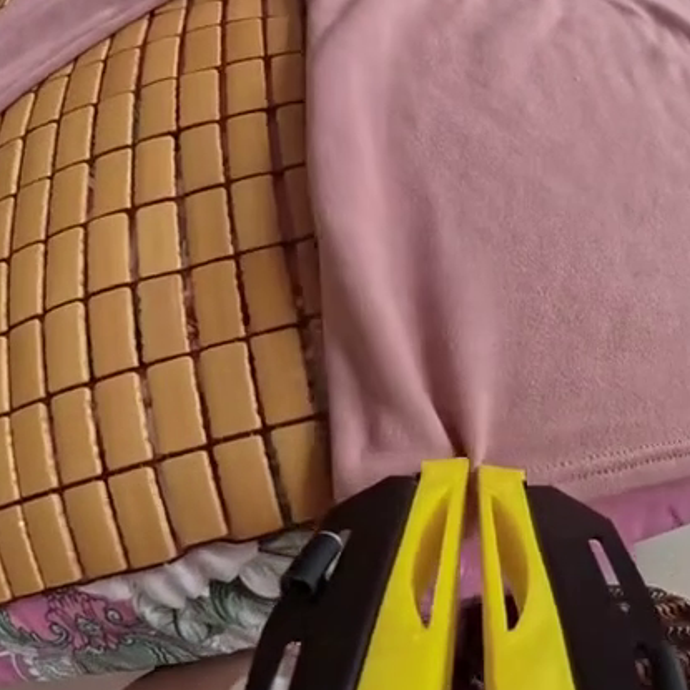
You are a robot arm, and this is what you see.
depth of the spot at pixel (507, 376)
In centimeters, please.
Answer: Around 18.6 centimeters.
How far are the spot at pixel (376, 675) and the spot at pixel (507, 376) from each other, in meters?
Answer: Around 0.147 meters.
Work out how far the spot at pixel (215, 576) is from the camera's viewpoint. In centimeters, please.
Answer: Around 17.7 centimeters.
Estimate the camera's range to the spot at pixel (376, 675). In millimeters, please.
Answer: Around 61 millimeters.
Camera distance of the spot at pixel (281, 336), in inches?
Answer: Around 7.8 inches.
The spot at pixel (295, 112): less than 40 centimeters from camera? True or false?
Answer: True.
